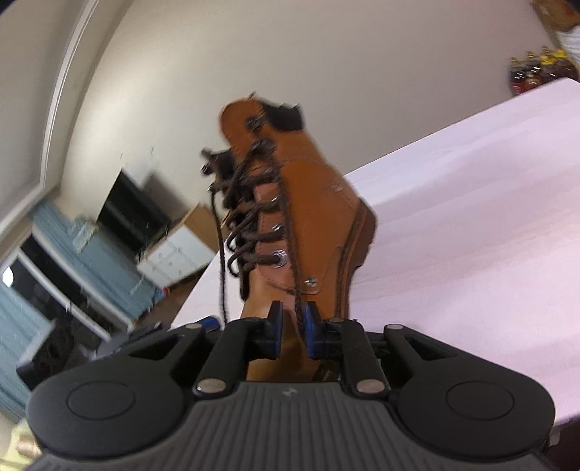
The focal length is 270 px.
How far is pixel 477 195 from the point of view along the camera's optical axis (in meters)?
0.201

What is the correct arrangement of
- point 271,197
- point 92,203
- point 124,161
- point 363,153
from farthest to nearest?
point 92,203, point 124,161, point 363,153, point 271,197

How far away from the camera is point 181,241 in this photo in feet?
7.404

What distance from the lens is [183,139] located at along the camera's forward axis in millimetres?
1890

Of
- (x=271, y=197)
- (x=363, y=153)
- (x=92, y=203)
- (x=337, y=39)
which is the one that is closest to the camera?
(x=271, y=197)

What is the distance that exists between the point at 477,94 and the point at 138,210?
3.001 meters

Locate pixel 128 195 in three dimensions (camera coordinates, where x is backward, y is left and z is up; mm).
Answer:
(-2224, 1570, 502)

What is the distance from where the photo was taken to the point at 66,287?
2694mm

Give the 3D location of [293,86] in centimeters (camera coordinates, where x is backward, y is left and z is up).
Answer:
(-148.0, -1.9, 101.9)

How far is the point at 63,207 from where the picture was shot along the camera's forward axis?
2899 mm

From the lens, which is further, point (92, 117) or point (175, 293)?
point (175, 293)

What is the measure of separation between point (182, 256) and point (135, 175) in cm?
93.7

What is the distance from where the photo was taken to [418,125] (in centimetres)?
147.9

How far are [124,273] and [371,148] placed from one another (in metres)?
3.101

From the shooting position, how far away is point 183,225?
2125mm

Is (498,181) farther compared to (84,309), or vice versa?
(84,309)

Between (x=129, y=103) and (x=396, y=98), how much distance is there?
79.76 inches

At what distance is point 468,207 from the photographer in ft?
0.663

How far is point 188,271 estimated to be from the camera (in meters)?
2.566

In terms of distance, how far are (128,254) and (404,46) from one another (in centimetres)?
346.9

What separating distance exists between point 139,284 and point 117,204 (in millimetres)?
1172

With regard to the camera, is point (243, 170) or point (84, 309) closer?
point (243, 170)

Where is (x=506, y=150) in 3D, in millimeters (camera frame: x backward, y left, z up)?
(-200, -226, 101)
